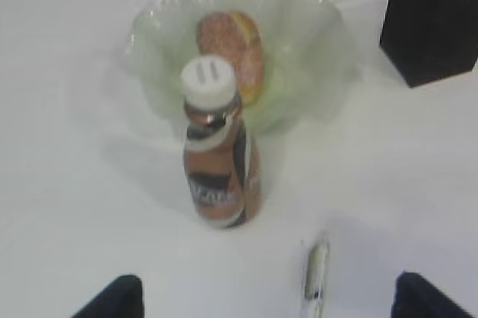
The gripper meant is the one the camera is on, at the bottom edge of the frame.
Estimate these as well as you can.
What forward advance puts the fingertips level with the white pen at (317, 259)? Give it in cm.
25.1 cm more.
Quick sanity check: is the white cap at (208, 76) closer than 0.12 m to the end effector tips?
No
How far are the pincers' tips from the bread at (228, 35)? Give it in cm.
approx 38.5 cm
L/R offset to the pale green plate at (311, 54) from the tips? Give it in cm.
5.0 cm right, roughly.
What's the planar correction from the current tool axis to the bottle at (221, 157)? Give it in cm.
Move 2.8 cm left and 4.0 cm down.
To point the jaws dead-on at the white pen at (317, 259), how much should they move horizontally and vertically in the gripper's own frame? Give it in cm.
Move 4.4 cm right and 13.3 cm down.
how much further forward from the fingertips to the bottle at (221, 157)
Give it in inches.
8.9 in along the approach axis.
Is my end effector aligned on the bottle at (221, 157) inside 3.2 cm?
No
